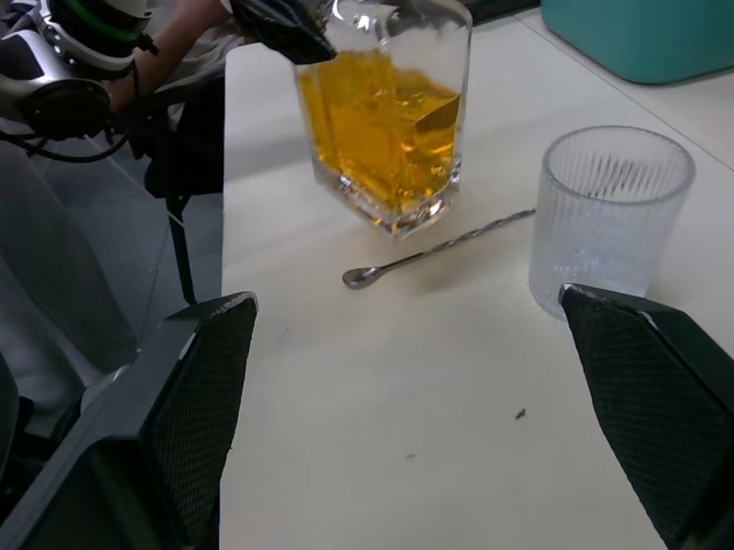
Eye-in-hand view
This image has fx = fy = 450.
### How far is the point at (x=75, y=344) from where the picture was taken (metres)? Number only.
0.864

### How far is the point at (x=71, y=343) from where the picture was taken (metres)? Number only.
0.857

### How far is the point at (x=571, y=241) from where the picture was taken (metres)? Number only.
0.226

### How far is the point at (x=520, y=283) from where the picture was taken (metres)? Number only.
0.292

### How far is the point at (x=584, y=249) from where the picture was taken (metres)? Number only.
0.224

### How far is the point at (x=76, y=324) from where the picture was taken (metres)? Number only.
0.862

